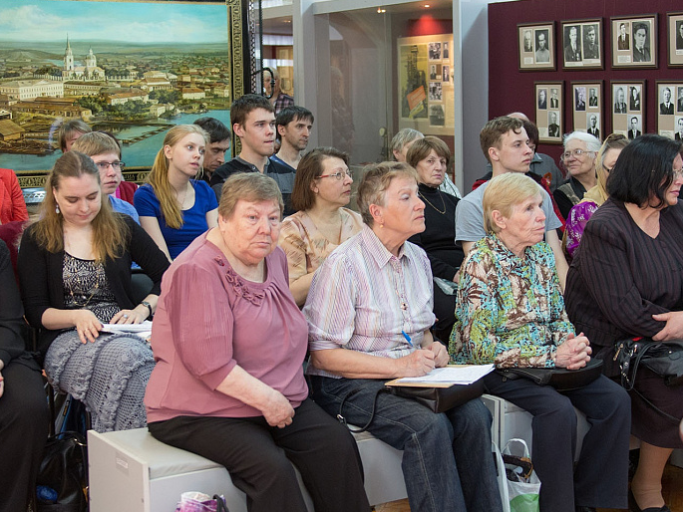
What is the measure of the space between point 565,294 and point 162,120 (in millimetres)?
5100

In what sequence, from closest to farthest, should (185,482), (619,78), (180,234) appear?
1. (185,482)
2. (180,234)
3. (619,78)

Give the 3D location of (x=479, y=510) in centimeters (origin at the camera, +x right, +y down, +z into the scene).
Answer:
(50, 92, 349)

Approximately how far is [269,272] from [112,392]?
33.4 inches

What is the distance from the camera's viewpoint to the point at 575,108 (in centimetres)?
744

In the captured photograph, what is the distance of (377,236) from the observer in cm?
378

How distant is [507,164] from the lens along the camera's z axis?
17.4 feet

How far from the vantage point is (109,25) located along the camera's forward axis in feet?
27.1

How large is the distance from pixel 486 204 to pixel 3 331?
6.54 ft

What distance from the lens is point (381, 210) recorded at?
376cm

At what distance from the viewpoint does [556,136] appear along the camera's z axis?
7.65 m

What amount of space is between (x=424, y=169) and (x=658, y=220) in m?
1.53

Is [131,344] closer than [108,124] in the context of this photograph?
Yes

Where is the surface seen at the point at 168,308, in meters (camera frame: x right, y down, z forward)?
(-0.58, 0.17, 3.24)

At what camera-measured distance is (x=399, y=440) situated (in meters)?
3.42

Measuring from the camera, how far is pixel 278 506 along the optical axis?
306cm

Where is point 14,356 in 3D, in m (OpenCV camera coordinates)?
(-1.29, 0.40, 3.85)

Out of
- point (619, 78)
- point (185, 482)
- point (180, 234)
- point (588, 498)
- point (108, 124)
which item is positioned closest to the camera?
point (185, 482)

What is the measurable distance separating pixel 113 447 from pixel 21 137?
5.23 m

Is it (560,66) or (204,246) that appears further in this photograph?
(560,66)

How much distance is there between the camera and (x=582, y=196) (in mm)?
6016

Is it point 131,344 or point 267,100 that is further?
point 267,100

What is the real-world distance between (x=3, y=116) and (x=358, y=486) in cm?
563
